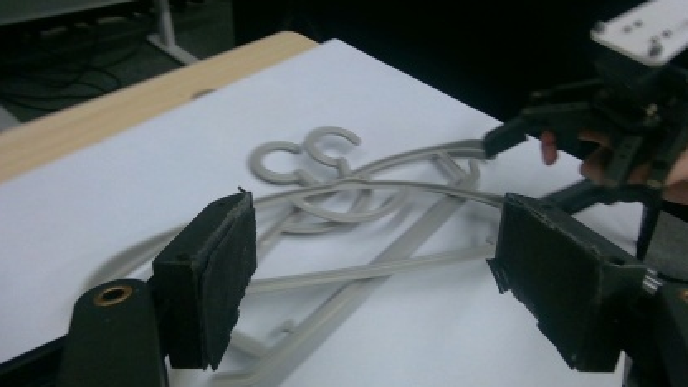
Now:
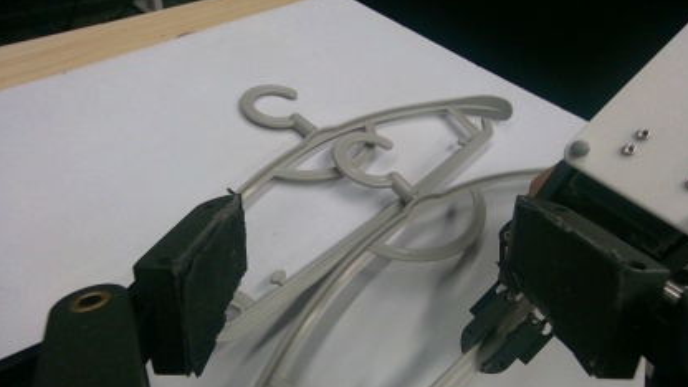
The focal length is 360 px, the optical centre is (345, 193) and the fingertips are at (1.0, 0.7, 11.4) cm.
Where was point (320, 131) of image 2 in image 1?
[322, 184]
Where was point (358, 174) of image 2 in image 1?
[358, 220]
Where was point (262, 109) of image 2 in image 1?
[269, 166]
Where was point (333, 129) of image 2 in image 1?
[333, 181]
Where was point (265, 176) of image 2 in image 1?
[274, 231]
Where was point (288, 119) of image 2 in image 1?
[293, 175]
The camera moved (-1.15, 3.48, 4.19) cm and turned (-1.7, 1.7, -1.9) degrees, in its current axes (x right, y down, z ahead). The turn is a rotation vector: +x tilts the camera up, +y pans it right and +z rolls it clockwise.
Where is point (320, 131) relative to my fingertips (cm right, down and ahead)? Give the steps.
Same point in image 1: (322, 184)
Lens distortion: small
Corrected for the turn = (322, 184) rotated by (1.7, -1.7, 1.9) degrees = (312, 172)
Disparity in y = 172 - 131 = 41 px
Pixels from centre = 172 - 193 = -21 px
Depth = (focal length × move down - pixels from centre × move ahead) / disparity = (360 × 3.48 - (-21) × 4.19) / 41 = (1252.8 - (-87.99)) / 41 = 1340.79 / 41 = 32.7 cm
Right of the camera = (x - centre x) × depth / focal length = (320 - 345) × 32.7 / 360 = -2.3 cm
Down from the camera = (y - centre y) × depth / focal length = (131 - 193) × 32.7 / 360 = -5.6 cm
Offset = (right, down, depth) - fingertips = (-2.3, -5.6, 32.7) - (1.0, 0.7, 11.4) = (-3.3, -6.3, 21.3) cm
Between the fingers? no
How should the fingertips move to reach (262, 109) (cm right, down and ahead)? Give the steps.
Same point in image 1: (269, 166)
Lens distortion: small
Corrected for the turn = (269, 166) rotated by (1.7, -1.7, 1.9) degrees = (259, 152)
Disparity in y = 152 - 109 = 43 px
Pixels from centre = 152 - 193 = -41 px
Depth = (focal length × move down - pixels from centre × move ahead) / disparity = (360 × 3.48 - (-41) × 4.19) / 43 = (1252.8 - (-171.79)) / 43 = 1424.59 / 43 = 33.1 cm
Right of the camera = (x - centre x) × depth / focal length = (262 - 345) × 33.1 / 360 = -7.6 cm
Down from the camera = (y - centre y) × depth / focal length = (109 - 193) × 33.1 / 360 = -7.7 cm
Offset = (right, down, depth) - fingertips = (-7.6, -7.7, 33.1) - (1.0, 0.7, 11.4) = (-8.6, -8.4, 21.7) cm
Between the fingers? no
